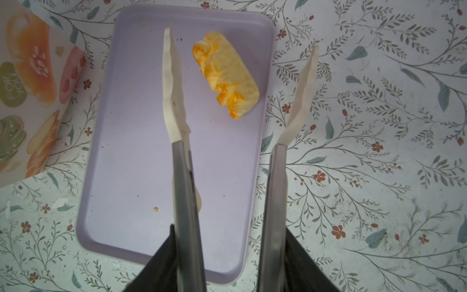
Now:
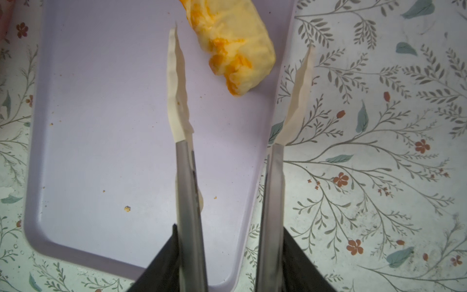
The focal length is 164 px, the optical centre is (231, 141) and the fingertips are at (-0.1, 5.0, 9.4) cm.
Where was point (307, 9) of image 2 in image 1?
[281, 58]
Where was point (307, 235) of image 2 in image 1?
[298, 224]
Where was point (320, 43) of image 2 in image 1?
[292, 80]
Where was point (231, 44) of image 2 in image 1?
[230, 86]
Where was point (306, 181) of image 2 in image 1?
[293, 179]
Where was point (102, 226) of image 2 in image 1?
[135, 225]
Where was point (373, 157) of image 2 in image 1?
[342, 157]
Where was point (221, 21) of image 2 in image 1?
[224, 74]
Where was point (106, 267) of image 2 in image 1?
[138, 260]
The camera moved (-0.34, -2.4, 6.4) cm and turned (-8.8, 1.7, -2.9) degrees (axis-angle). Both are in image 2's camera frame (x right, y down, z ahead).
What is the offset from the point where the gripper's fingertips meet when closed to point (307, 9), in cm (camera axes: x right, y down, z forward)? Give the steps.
Same point in image 1: (281, 58)
Lens distortion: small
Without the rotation = (281, 58) rotated by (8.8, -1.7, 2.9) degrees = (285, 27)
Disparity in x = 285 - 307 = -22 px
Pixels from centre = 285 - 231 = 54 px
Depth = (focal length * move right - pixels from centre * move ahead) / disparity = (164 * (-0.34) - 54 * 6.4) / (-22) = (-55.76 - 345.6) / (-22) = -401.36 / (-22) = 18.2 cm
Right of the camera ~ 8.5 cm
Down from the camera ~ -13.8 cm
From the fingertips = (right, down, depth) - fingertips = (8.5, -13.8, 18.2) - (-0.1, 5.0, 9.4) = (8.6, -18.8, 8.8) cm
Is that point where the fingertips would close? no
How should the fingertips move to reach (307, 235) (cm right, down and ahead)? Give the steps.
Same point in image 1: (298, 224)
Lens distortion: small
Without the rotation = (298, 224) rotated by (8.8, -1.7, 2.9) degrees = (285, 197)
Disparity in y = 197 - 235 = -38 px
Pixels from centre = 197 - 141 = 56 px
Depth = (focal length * move down - pixels from centre * move ahead) / disparity = (164 * (-2.4) - 56 * 6.4) / (-38) = (-393.6 - 358.4) / (-38) = -752 / (-38) = 19.8 cm
Right of the camera ~ 9.1 cm
Down from the camera ~ 10.6 cm
From the fingertips = (right, down, depth) - fingertips = (9.1, 10.6, 19.8) - (-0.1, 5.0, 9.4) = (9.2, 5.6, 10.4) cm
Is that point where the fingertips would close? no
